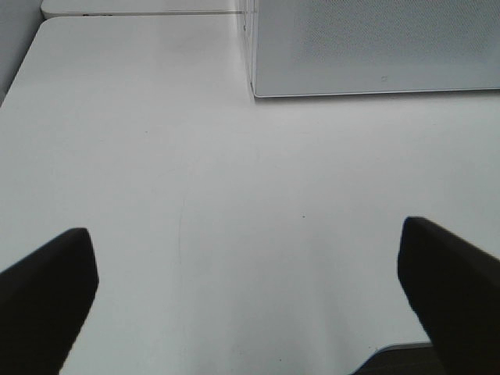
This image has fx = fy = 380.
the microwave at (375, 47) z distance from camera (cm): 46.2
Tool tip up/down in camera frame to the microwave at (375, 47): up
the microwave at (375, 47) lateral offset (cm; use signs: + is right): 15.6
